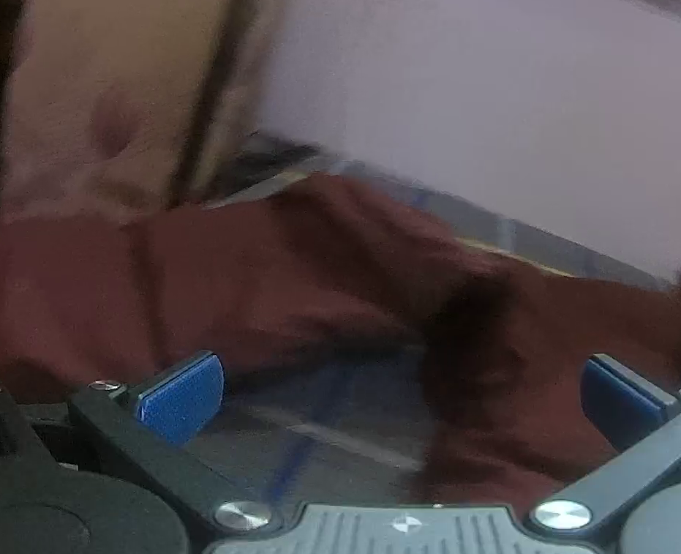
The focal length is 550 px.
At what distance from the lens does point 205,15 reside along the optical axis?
1.730 ft

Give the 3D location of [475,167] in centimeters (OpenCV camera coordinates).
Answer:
(16.5, -13.4, 65.7)

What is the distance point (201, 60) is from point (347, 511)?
22.97 inches

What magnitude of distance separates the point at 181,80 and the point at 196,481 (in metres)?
0.563

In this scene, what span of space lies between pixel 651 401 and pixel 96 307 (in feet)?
0.880

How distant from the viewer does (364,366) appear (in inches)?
13.81

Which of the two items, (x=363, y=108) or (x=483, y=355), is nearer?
(x=483, y=355)

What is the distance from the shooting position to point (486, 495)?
246mm

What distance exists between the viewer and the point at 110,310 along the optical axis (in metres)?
0.282

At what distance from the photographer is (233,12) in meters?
0.581

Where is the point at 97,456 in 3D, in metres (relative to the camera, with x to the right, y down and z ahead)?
(-0.044, 0.033, 0.088)

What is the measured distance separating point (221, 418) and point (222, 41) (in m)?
0.466

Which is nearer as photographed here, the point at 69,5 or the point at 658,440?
the point at 658,440

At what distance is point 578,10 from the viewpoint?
0.537 meters

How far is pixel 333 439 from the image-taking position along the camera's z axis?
0.957ft

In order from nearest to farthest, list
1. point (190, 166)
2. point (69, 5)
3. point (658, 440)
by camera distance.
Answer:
point (658, 440) < point (69, 5) < point (190, 166)

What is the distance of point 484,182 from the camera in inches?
25.98

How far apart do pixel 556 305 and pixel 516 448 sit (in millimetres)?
189

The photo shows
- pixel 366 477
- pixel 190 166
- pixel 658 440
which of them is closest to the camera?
pixel 658 440

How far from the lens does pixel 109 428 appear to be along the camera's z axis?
0.278 feet

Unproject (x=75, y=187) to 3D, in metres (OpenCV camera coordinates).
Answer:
(-0.314, -0.097, 0.586)

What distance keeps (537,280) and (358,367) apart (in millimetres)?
192
